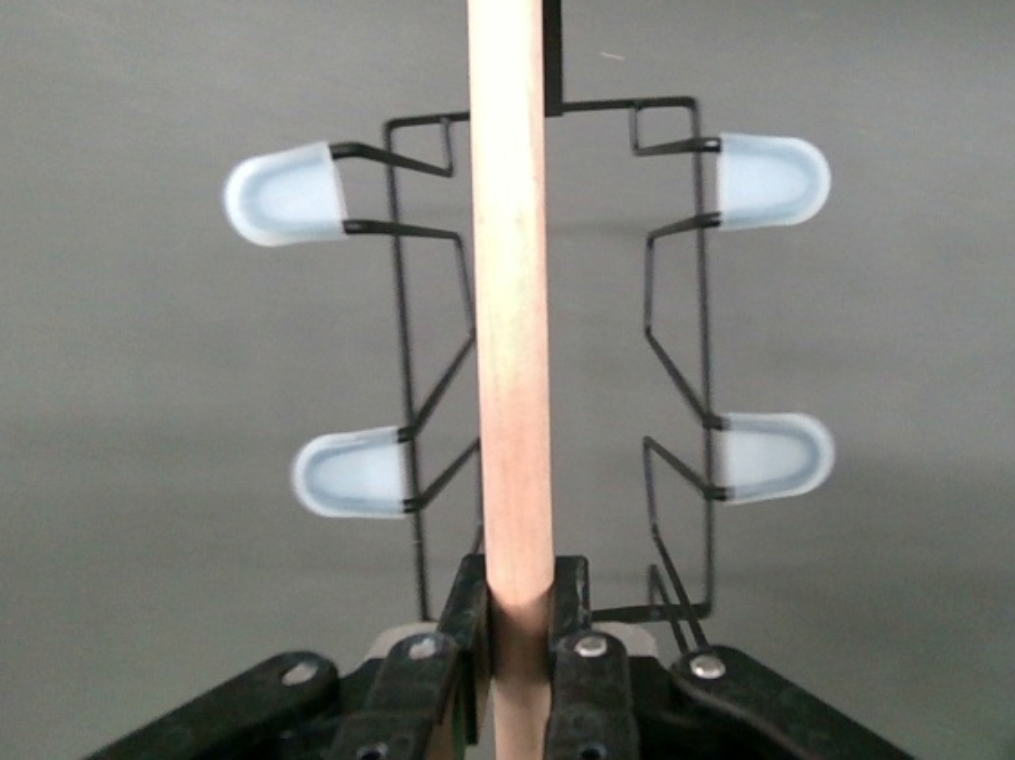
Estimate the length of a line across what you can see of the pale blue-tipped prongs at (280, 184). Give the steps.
Physical span ≈ 2.0 cm
Edges: (275, 153), (290, 244)
Span in pixels = sqrt((290 - 275)^2 + (244 - 153)^2) = 92 px
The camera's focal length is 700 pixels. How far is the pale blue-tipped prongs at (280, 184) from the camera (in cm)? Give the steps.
Distance = focal length * physical span / span in pixels = 700 * 2.0 / 92 = 15.2 cm
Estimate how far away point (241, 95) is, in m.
0.453
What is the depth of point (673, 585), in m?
0.513
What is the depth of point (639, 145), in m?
0.465
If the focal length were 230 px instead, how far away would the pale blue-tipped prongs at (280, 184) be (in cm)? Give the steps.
Distance = focal length * physical span / span in pixels = 230 * 2.0 / 92 = 5.0 cm
